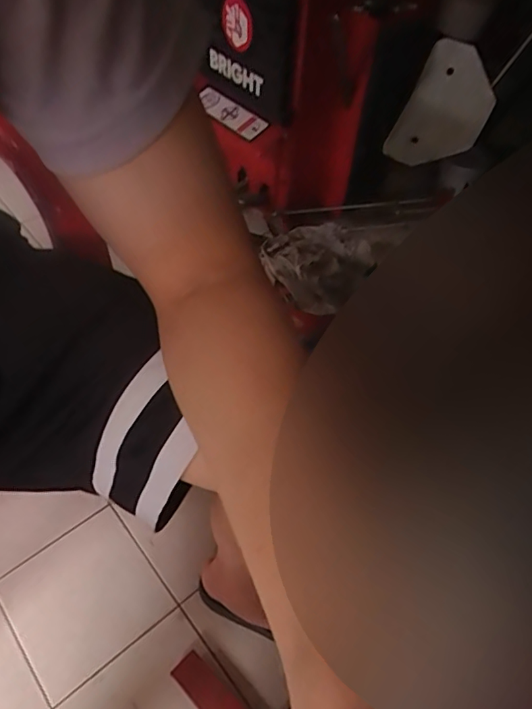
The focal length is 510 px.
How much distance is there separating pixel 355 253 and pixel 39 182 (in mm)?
728

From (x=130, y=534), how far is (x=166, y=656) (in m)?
0.185

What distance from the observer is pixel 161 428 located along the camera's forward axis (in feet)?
1.151

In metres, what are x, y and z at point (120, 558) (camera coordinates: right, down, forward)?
(-0.225, 0.316, 0.780)

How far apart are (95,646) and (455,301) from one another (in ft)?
3.217

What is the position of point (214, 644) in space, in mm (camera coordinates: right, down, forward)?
(-72, 405, 704)

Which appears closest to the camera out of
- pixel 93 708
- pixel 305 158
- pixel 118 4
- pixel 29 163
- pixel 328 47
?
pixel 118 4

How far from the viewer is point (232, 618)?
0.725 m

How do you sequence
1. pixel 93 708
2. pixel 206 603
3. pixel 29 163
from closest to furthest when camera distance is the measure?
pixel 29 163 → pixel 93 708 → pixel 206 603

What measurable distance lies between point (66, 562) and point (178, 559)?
17.2cm

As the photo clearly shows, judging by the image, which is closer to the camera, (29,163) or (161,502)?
(161,502)

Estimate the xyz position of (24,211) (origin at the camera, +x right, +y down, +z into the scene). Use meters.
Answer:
(-0.233, -0.138, 0.492)

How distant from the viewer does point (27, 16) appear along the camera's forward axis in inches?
7.43

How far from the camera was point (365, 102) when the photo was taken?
1045mm

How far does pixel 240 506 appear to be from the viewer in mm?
253

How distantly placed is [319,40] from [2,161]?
2.163 ft

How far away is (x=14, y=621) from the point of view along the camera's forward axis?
71.2 centimetres

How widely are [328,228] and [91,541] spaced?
79.2cm

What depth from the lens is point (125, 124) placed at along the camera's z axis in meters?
0.231

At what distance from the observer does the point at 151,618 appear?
727 mm

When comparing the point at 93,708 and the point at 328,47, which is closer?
the point at 93,708

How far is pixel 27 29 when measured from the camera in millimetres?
193

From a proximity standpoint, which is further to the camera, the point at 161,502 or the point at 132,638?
the point at 132,638
